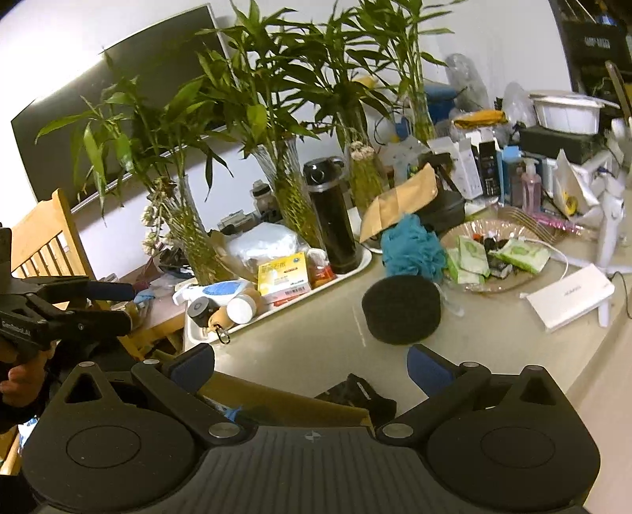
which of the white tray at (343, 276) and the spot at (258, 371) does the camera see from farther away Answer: the white tray at (343, 276)
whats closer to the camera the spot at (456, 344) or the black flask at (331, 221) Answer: the spot at (456, 344)
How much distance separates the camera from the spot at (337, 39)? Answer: 53.8 cm
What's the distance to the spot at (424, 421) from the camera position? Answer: 5.8 cm
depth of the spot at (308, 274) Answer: 61.1 cm
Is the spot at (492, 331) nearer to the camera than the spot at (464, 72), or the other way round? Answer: the spot at (492, 331)
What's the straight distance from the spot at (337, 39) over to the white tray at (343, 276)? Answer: 56.3 cm
